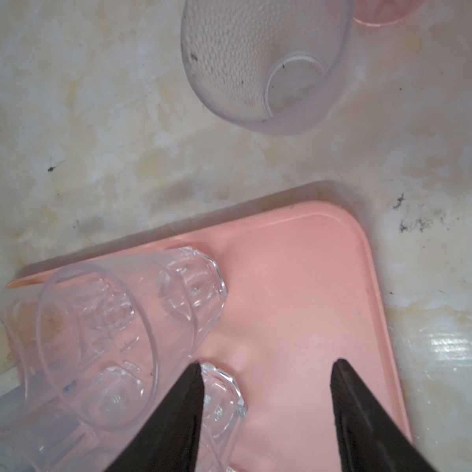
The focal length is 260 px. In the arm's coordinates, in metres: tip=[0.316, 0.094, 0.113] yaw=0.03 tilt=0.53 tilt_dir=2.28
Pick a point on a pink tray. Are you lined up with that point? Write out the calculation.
Pink tray: pixel (302, 315)
Spot straight below the gripper: (311, 291)
Error right in the picture ≈ -0.007 m
Error up in the picture ≈ -0.018 m
Picture right, in the arm's axes = (cos(yaw), sin(yaw)) = (cos(0.03), sin(0.03)) = (1.000, 0.030)
Picture up, in the arm's axes = (-sin(yaw), cos(yaw)) = (-0.030, 1.000)
Move = error right · picture right + error up · picture up = -0.007 · (1.000, 0.030) + (-0.018) · (-0.030, 1.000) = (-0.006, -0.018) m
Target = tip + move = (0.316, 0.094) + (-0.006, -0.018) = (0.310, 0.076) m
Length of the move = √((-0.006)² + (-0.018)²) = 0.019 m
Lined up (within 0.02 m)? 0.019 < 0.02, so yes
